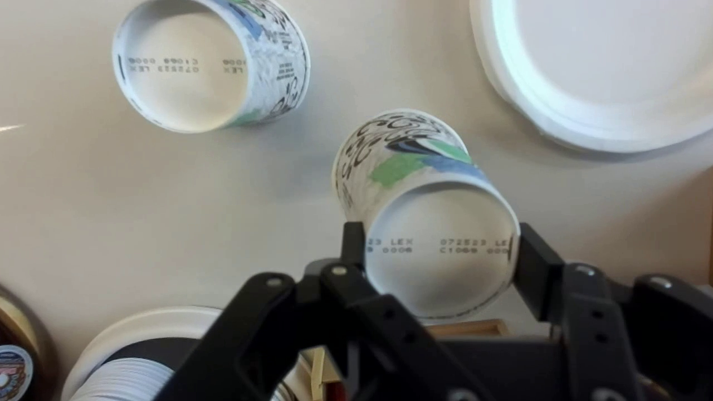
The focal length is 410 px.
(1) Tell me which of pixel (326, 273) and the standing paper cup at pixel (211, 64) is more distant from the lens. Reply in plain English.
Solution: I'd go with the standing paper cup at pixel (211, 64).
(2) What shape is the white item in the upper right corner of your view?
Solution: It looks round, though part of it is cut off by the edge of the view.
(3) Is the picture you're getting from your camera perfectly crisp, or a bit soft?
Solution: A bit soft
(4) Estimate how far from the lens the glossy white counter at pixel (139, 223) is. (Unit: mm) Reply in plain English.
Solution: 331mm or so.
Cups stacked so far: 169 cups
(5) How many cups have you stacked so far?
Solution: 169 cups
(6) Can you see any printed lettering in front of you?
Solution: Yes, there is.
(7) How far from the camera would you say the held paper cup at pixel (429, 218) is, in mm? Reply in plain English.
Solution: Around 154mm.
